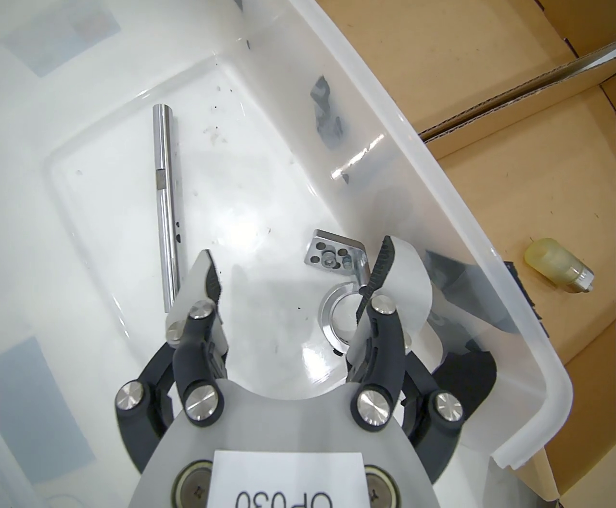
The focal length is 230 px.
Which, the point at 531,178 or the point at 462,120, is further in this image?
the point at 531,178

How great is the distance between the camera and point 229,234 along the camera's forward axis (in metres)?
0.171

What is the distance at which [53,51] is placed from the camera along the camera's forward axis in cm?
17.8

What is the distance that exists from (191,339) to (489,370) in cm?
13.2

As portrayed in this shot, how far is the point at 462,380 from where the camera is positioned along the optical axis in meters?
0.109

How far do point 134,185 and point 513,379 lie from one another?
0.253 m

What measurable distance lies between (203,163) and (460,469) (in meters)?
0.305

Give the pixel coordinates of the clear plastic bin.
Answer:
[433,158]

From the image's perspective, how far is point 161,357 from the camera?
8.3 cm

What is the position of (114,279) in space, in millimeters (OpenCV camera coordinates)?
(-127, 19, 170)

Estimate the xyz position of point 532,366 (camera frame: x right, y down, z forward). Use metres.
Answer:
(0.100, 0.046, 0.085)

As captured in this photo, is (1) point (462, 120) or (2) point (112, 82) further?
(2) point (112, 82)

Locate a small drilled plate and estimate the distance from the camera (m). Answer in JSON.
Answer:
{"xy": [330, 253], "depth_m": 0.163}

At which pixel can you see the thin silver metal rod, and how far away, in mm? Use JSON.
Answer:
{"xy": [165, 216], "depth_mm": 172}

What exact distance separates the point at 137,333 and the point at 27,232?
120 mm

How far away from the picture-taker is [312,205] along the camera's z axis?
0.172m

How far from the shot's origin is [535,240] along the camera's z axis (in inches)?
6.83

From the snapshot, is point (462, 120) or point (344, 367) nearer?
point (462, 120)

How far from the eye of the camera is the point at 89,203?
0.568ft

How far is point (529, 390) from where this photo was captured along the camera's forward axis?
0.085 metres
